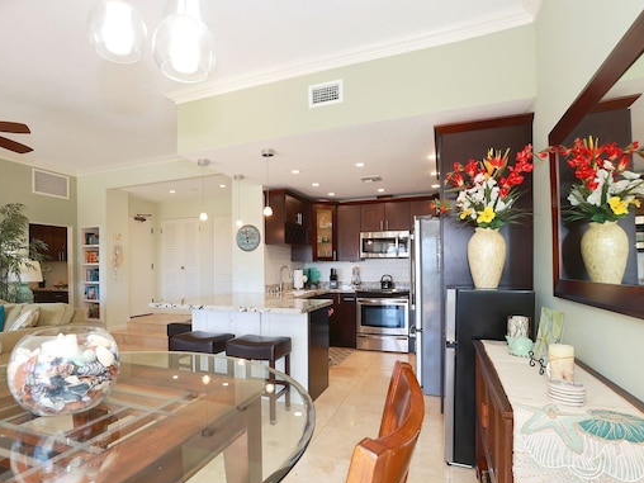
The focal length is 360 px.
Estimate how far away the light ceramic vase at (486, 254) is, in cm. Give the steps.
Edges: (486, 228), (486, 289)
Physical size ≈ 35.2 cm
Size in the image = 289 − 228 = 61 px
Distance = focal length × physical size ÷ size in the image = 360 × 35.2 ÷ 61 = 207.7 cm
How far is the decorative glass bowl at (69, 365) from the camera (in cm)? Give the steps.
Edges: (6, 370), (118, 370)
Physical size ≈ 34.9 cm
Size in the image = 118 − 6 = 112 px
Distance = focal length × physical size ÷ size in the image = 360 × 34.9 ÷ 112 = 112.2 cm
